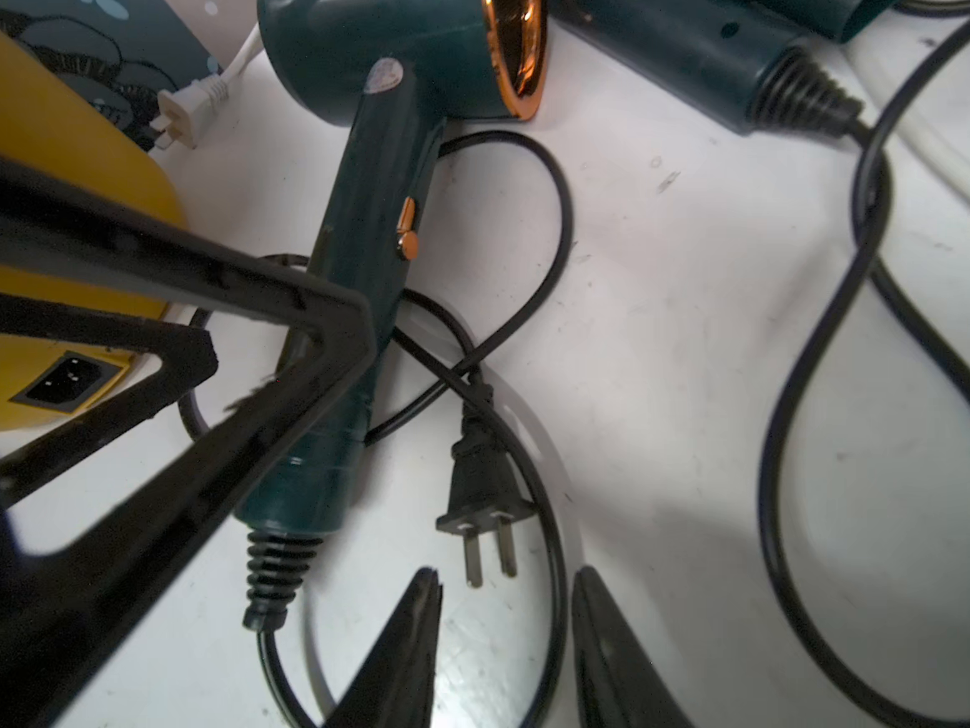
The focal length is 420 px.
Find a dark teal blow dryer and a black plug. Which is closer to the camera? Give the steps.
Dark teal blow dryer: pixel (396, 54), depth ≈ 16.1 cm
Black plug: pixel (488, 505), depth ≈ 12.2 cm
Comparison: 12.2 < 16.1
Answer: black plug
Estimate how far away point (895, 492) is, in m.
0.115
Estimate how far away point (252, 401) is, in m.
0.077
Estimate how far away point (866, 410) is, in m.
0.123
